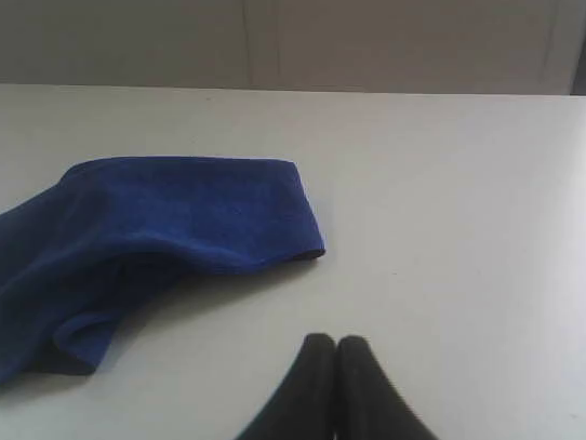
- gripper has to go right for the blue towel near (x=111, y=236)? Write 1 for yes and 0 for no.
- 0
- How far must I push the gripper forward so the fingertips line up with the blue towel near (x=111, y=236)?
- roughly 21.9 centimetres
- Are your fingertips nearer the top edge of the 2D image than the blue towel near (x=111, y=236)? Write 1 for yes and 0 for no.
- 0
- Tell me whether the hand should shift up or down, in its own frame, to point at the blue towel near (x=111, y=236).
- down
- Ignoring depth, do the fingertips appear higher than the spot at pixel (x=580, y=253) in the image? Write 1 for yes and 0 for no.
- 0
